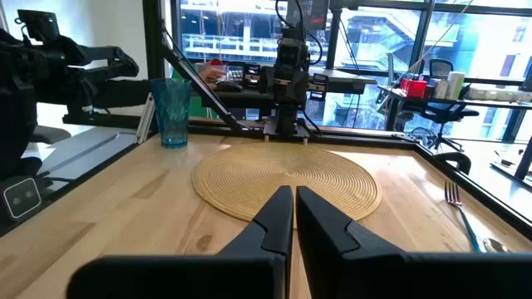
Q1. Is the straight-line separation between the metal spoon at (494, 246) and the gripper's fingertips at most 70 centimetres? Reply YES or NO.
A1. YES

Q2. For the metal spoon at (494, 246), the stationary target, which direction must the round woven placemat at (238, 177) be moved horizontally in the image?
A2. Right

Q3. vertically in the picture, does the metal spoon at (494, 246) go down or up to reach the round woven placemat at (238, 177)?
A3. Up

